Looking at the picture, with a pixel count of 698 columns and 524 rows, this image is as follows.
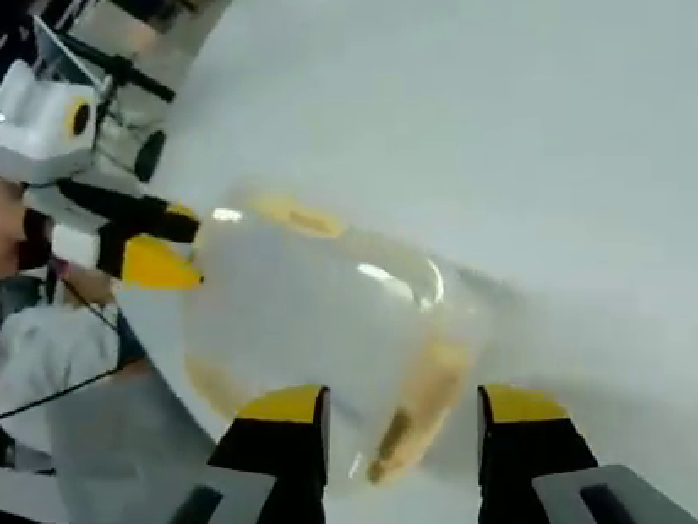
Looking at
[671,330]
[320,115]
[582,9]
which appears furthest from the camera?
[320,115]

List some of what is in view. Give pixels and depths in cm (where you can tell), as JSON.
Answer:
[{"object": "yellow latch", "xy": [418, 408]}, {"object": "clear rectangular plastic food container", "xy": [320, 316]}, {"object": "round white desk", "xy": [614, 73], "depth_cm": 14.8}]

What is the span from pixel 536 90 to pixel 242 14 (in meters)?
0.610

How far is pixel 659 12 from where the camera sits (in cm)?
12.4

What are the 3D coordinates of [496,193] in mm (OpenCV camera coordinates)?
(83, -38, 188)

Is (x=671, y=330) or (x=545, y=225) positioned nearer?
(x=671, y=330)

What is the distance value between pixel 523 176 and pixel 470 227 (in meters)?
0.042

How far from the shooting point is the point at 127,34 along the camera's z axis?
11.851ft

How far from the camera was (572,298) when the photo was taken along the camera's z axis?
0.153m

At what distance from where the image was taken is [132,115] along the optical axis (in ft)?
2.881

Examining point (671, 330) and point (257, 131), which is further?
point (257, 131)

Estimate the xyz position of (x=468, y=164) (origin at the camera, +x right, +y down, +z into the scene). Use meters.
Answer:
(0.072, -0.059, 0.202)

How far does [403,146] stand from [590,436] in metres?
0.216

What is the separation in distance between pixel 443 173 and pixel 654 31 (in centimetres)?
18.3

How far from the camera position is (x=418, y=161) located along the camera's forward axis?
0.741ft

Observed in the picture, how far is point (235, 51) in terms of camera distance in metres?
0.485

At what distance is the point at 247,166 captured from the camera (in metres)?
0.355

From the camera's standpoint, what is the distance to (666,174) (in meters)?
0.126
